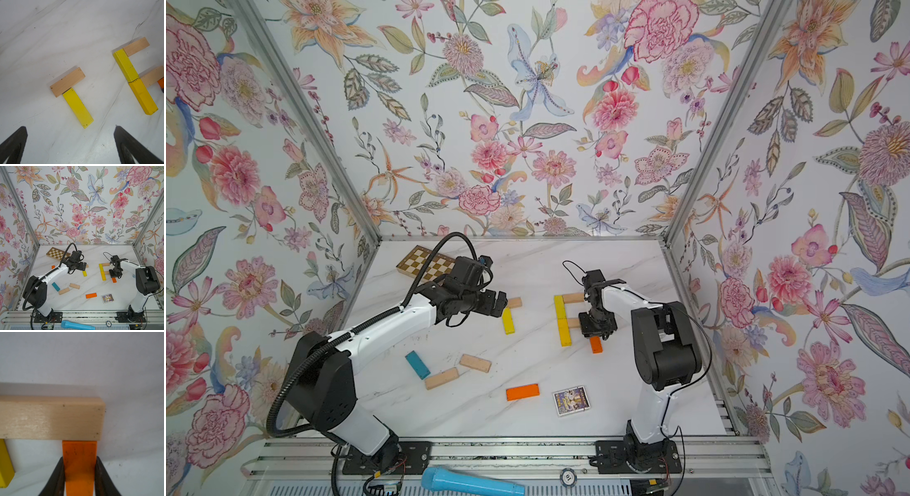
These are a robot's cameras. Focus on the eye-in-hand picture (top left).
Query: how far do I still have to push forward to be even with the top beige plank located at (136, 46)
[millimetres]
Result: 223 millimetres
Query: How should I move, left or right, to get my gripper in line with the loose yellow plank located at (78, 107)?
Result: Right
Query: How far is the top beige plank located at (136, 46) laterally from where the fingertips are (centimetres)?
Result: 19.4 centimetres right
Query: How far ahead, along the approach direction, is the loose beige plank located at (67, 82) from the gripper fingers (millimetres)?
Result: 136 millimetres
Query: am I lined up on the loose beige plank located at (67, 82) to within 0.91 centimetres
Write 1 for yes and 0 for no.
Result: 0
